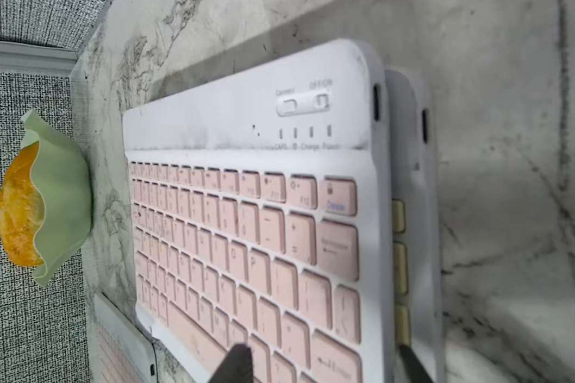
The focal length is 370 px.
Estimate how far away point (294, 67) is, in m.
0.116
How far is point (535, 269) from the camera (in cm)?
8.4
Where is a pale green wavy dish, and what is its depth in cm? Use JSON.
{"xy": [61, 183], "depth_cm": 46.8}
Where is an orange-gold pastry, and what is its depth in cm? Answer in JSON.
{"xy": [21, 206], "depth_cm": 44.7}
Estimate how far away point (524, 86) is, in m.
0.083
